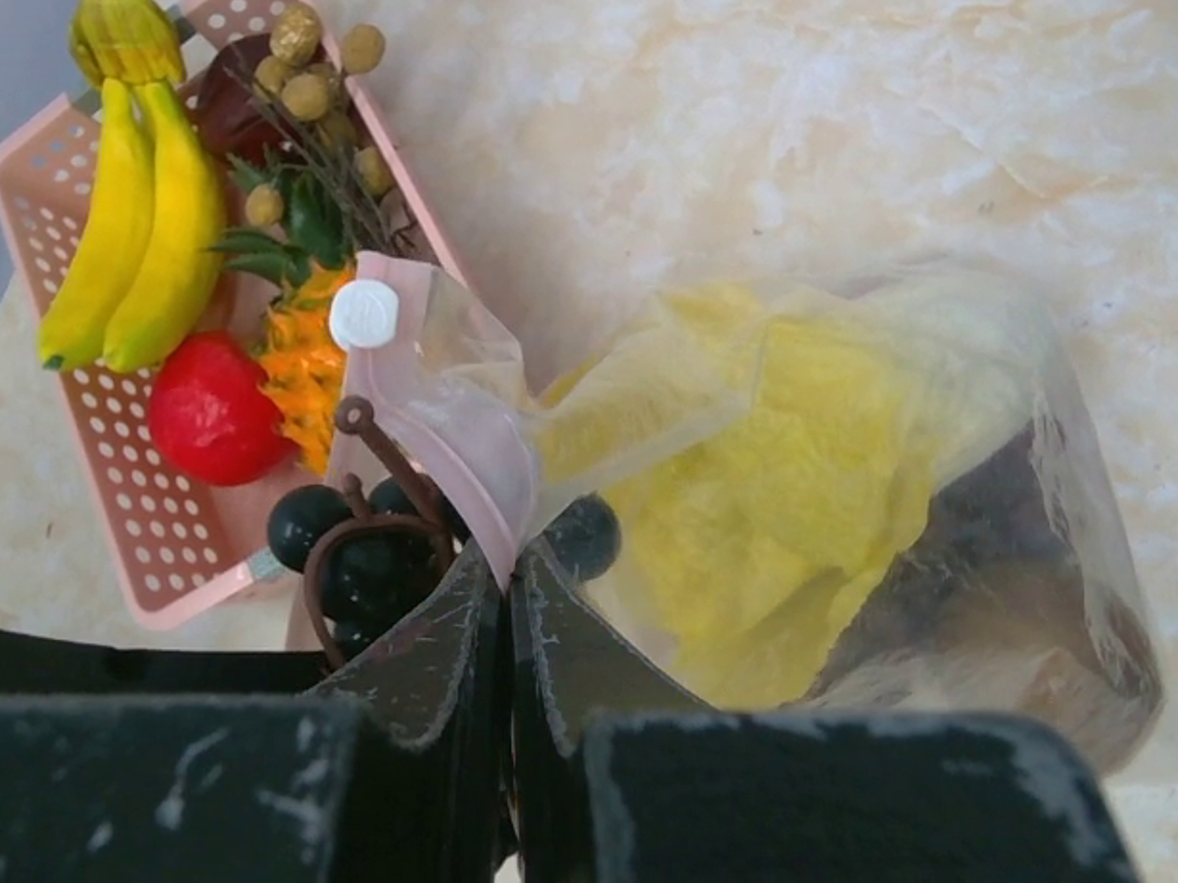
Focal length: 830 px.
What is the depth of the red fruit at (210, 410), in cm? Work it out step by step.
Real size ~ 7.3 cm
Edges: (182, 344), (241, 483)
Size in pixels = sqrt((241 - 182)**2 + (483 - 344)**2) = 151 px
Depth = focal length * real size / size in pixels = 830 * 7.3 / 151 = 40.1 cm
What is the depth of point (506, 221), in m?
0.446
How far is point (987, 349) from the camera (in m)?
0.335
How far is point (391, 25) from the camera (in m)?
0.491
